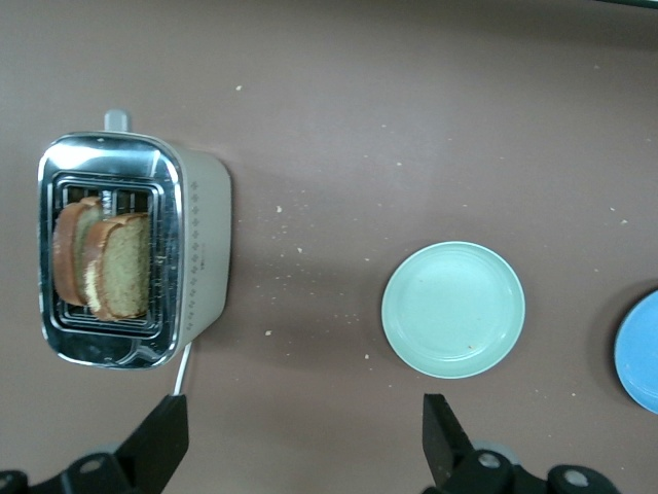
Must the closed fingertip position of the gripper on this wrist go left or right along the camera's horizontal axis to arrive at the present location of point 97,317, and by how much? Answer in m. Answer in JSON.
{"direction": "left", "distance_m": 0.220}

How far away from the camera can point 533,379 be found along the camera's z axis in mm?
589

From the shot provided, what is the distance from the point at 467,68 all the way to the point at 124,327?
1.749 ft

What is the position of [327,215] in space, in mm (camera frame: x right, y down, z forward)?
(-7, -52, 574)

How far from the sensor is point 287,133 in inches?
22.12

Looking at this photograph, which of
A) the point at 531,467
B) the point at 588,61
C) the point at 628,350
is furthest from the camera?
the point at 531,467

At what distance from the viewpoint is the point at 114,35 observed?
55.6 centimetres

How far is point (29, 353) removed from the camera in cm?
62.6

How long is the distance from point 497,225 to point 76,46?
64.8 cm

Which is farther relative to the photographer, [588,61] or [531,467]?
[531,467]

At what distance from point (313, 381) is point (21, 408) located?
47.8 cm

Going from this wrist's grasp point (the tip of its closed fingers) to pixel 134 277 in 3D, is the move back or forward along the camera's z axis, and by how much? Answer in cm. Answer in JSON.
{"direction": "forward", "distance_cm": 24.8}

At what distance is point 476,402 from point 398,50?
521 millimetres

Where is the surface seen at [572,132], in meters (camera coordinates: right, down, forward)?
(0.328, -0.163, 0.541)

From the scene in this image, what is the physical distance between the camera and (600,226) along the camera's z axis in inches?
21.84

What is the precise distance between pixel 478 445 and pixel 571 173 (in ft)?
1.39

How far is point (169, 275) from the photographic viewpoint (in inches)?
16.09

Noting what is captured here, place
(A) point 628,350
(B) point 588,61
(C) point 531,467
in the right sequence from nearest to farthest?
(B) point 588,61
(A) point 628,350
(C) point 531,467

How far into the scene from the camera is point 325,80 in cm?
55.0

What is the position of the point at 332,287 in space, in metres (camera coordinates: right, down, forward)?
(0.000, 0.053, 0.587)

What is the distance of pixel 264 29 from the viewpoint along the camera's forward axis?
1.787 ft

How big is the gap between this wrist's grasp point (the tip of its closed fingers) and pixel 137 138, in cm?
34.1

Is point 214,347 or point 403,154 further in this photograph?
point 214,347

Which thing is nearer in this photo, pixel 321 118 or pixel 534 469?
pixel 321 118

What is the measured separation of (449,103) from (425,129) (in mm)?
47

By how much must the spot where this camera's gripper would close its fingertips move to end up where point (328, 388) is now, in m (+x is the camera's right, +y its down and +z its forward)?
(0.005, 0.147, 0.443)

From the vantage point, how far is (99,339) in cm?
42.0
